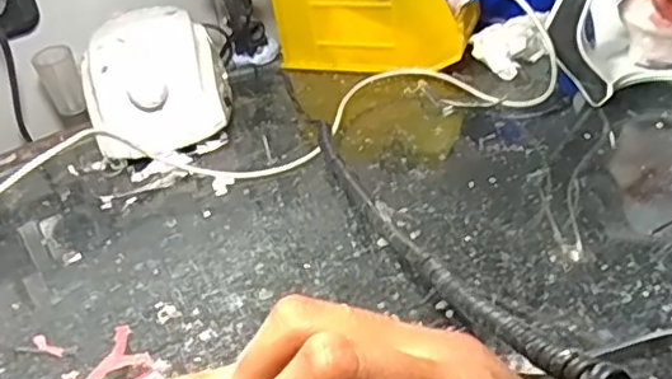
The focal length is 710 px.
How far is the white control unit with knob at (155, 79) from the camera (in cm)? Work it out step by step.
Opposite edges: (81, 80), (228, 80)
Physical size ≈ 11.9 cm
Apparent size = 228 - 81 = 147 px
Depth = focal length · physical size / apparent size = 710 · 11.9 / 147 = 57.5 cm
